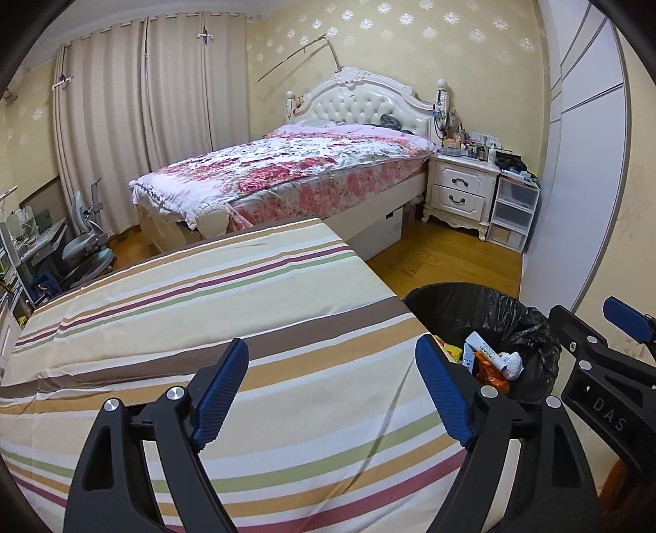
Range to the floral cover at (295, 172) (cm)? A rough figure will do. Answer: The camera is 85 cm from the floral cover at (295, 172).
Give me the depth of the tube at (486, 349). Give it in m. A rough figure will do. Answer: That's 0.33 m.
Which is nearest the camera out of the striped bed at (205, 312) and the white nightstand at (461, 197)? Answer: It's the striped bed.
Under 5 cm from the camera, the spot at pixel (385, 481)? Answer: No
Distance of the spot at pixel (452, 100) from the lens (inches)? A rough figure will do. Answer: Maybe 61 in.
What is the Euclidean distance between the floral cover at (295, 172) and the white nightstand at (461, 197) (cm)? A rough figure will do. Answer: ~131 cm
